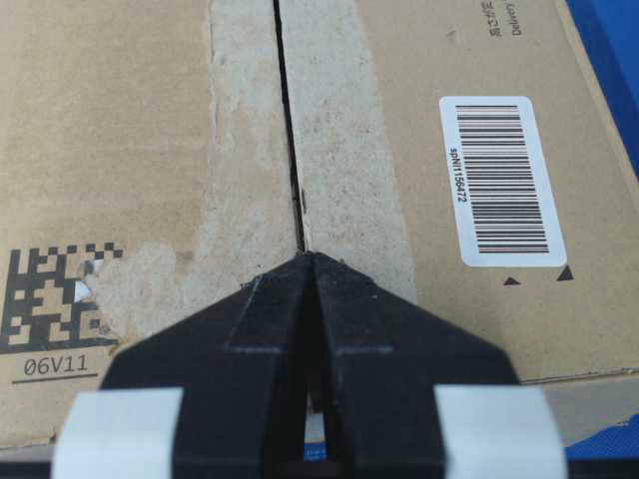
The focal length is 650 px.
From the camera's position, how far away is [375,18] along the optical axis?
8.19 inches

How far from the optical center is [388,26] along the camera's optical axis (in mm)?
206

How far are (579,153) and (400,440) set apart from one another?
5.42 inches

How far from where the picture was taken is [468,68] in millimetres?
200

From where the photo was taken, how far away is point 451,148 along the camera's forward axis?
0.609 ft

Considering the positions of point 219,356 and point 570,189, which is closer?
point 219,356

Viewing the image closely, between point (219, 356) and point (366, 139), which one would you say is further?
point (366, 139)

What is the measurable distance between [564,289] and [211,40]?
129 mm

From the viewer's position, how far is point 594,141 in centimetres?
18.9

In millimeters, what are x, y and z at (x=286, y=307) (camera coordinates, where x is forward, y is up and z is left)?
(120, -11, 5)

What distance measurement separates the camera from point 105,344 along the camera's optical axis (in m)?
0.16

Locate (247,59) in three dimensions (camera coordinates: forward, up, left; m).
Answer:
(0.202, 0.059, 0.021)

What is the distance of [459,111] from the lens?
0.629ft

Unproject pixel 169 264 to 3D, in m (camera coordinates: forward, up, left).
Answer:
(0.169, -0.004, 0.038)

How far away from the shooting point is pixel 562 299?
0.546ft

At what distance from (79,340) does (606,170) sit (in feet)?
0.49

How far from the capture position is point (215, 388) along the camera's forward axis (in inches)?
3.38

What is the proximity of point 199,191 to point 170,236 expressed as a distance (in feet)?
0.05
